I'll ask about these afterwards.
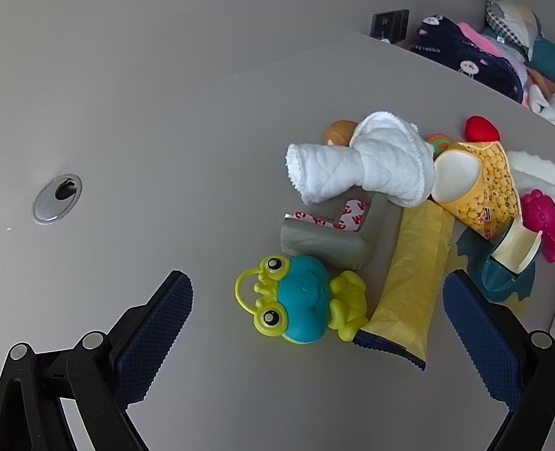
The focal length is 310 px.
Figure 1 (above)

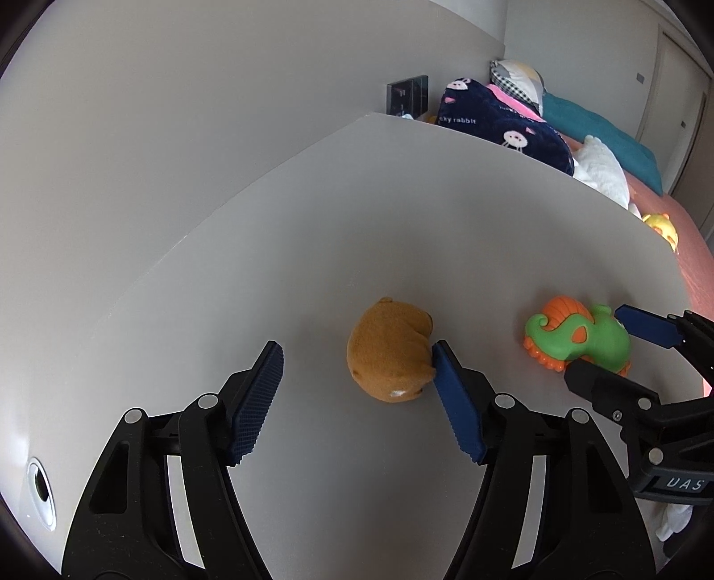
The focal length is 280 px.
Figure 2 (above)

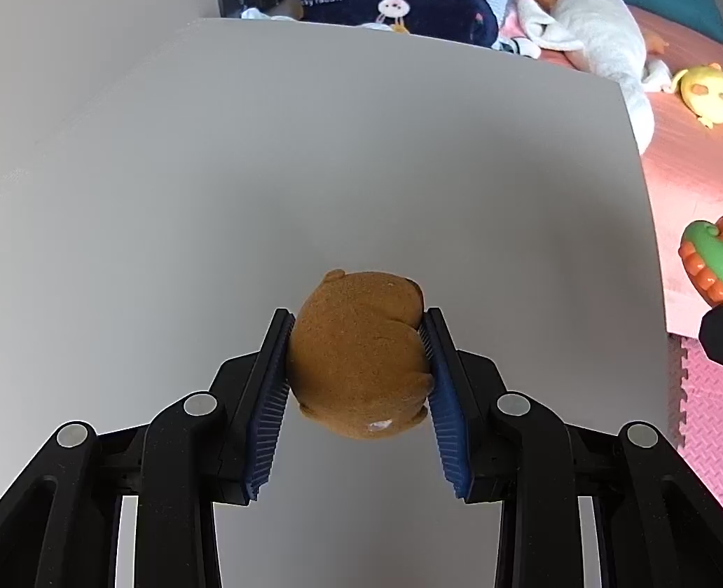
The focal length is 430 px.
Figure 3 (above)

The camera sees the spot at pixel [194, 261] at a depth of 8.8 inches.
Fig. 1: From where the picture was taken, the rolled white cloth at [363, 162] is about 7.8 inches away.
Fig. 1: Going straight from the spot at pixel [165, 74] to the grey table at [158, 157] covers 4.3 inches.
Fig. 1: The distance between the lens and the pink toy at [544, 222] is 7.5 inches.
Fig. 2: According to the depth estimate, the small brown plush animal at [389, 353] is 3.9 inches from the camera.
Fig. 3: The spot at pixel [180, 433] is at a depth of 2.9 inches.
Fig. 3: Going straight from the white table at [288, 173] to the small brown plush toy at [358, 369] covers 7.7 inches.
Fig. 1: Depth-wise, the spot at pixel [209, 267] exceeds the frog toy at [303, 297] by 1.8 inches.
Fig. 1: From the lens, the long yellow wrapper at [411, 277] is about 7.1 inches away.
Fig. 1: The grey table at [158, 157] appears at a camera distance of 11.2 inches.
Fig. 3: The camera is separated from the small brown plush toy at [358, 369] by 3.7 inches.
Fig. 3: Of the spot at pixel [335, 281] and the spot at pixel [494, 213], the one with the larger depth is the spot at pixel [494, 213].
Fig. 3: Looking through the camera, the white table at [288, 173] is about 10.3 inches away.
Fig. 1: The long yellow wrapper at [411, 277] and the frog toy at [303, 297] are 2.8 inches apart.
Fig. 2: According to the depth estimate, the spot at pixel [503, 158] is 10.4 inches from the camera.
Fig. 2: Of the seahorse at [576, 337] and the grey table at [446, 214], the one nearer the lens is the seahorse.
